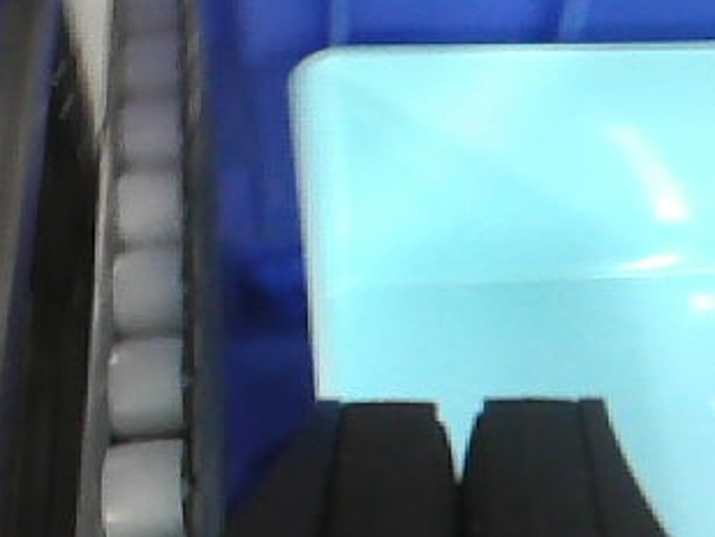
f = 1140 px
1. What's the range from the camera to the point at (366,84)?
Options: 0.33 meters | 0.17 meters | 0.09 meters | 0.04 meters
0.33 meters
2. If I drew a straight line from the point at (387,216) to the point at (459,327), how long would it be?
Options: 0.02 meters | 0.05 meters | 0.03 meters
0.05 meters
3. Check whether the distance from the camera to the point at (602,457) exceeds 0.05 meters.
Options: No | Yes
Yes
4. What's the straight distance from the point at (602,457) over to the point at (267,214)?
Options: 0.30 meters | 0.21 meters
0.30 meters
5. does the point at (459,327) sit further than 0.2 meters away from the lens
Options: Yes | No
Yes
6. Is the point at (387,216) less than 0.3 meters away from where the picture was taken?
Options: No | Yes
No
7. Which is closer: the point at (267,214), the point at (581,1)?
Options: the point at (581,1) | the point at (267,214)
the point at (581,1)
8. At what distance from the camera does the point at (220,315) appear?
Options: 0.41 meters | 0.11 meters | 0.05 meters | 0.21 meters
0.41 meters
